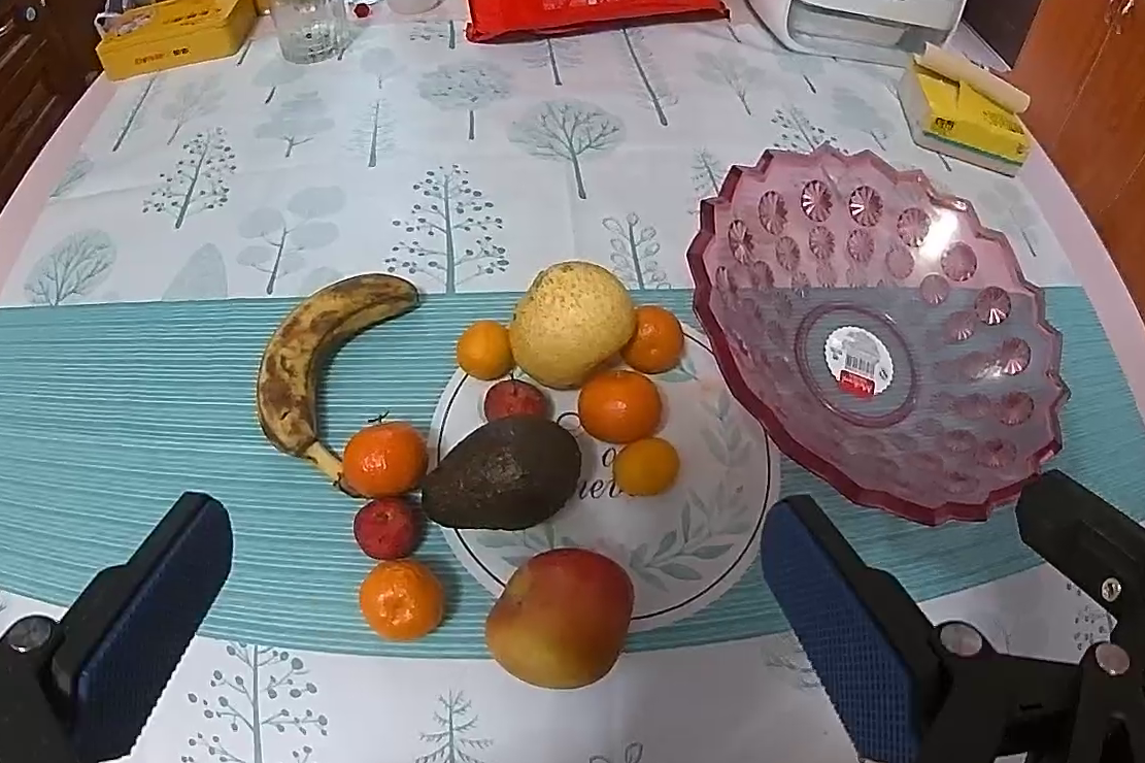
- Were this image turned on its side clockwise, would the small red fruit seen at x=385, y=527 be shown above or below the yellow tissue pack?
= above
- An arrow in the image starts at the red-yellow apple and ends at the yellow tissue pack. Ignoring vertical movement, which way does it point, left or right?
= right
- After exchanging the two side halves of this picture, would the right half contain the spotted banana?
= yes
- Reading this photo left to right like a line of text, which comes first, the pale yellow pear or the small red fruit seen at x=385, y=527?
= the small red fruit
- If I poke the right side of the spotted banana, as seen in the image, does it move closer to the dark avocado?
= no
- To centre the yellow tin seen at x=176, y=32 in the next shot, should the wrist yaw left or right?
= left
